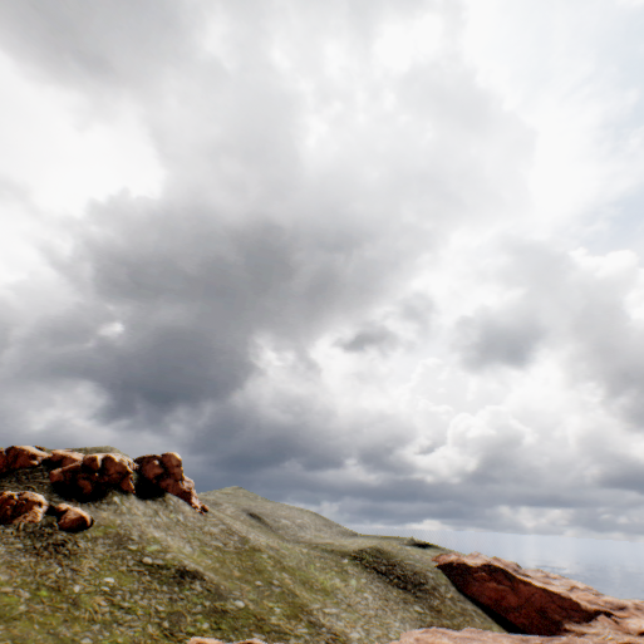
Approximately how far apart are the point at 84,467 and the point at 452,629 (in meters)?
57.9

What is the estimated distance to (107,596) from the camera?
42407mm

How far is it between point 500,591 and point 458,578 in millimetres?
6820

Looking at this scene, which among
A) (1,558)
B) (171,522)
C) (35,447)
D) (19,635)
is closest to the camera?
(19,635)

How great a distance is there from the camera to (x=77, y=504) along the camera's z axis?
190ft

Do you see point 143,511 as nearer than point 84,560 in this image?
No

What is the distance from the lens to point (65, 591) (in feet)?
136

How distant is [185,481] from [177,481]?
3.09 m

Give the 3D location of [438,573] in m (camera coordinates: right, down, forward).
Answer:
(20.67, 44.47, 68.59)

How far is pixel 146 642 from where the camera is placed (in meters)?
38.0

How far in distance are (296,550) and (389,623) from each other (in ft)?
68.8

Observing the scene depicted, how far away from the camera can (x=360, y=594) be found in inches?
2264

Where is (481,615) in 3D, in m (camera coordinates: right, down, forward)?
(24.83, 45.85, 60.09)

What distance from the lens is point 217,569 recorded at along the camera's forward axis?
53.9 meters

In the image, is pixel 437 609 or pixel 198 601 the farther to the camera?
pixel 437 609

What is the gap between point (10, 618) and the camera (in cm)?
3573

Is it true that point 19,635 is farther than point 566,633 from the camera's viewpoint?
No

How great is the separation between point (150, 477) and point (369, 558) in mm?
40658

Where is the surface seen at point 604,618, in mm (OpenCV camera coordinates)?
(46547, 49144, 62681)

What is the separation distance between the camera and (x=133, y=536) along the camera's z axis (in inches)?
2138

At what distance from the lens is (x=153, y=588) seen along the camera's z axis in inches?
1803

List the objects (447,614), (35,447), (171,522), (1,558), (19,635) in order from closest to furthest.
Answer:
(19,635) < (1,558) < (447,614) < (171,522) < (35,447)

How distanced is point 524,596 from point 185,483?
61.4m
